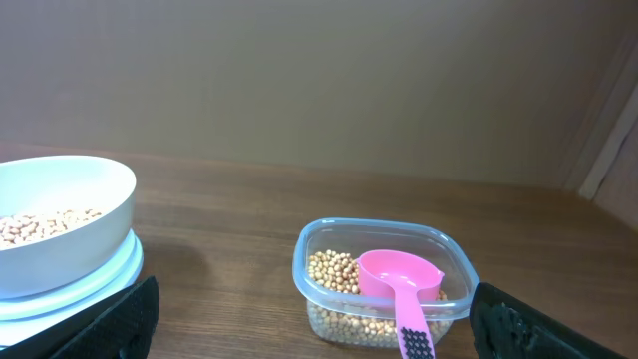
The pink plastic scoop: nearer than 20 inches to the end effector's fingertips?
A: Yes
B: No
A: Yes
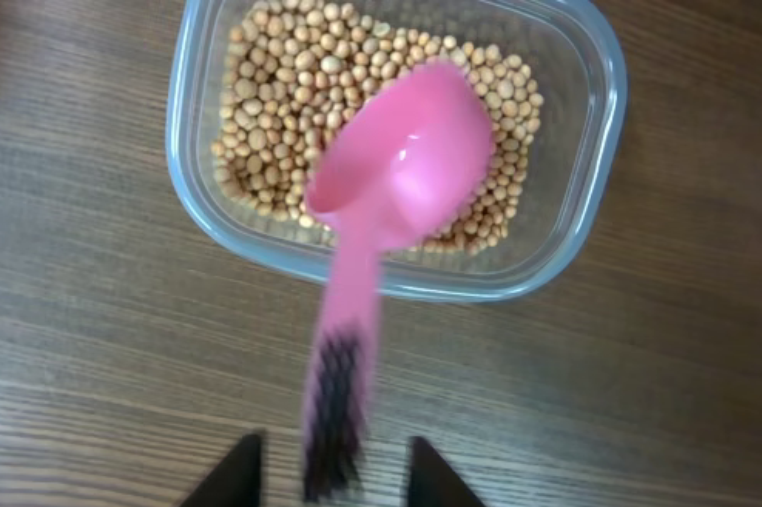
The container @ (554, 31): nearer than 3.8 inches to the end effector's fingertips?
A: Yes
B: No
B: No
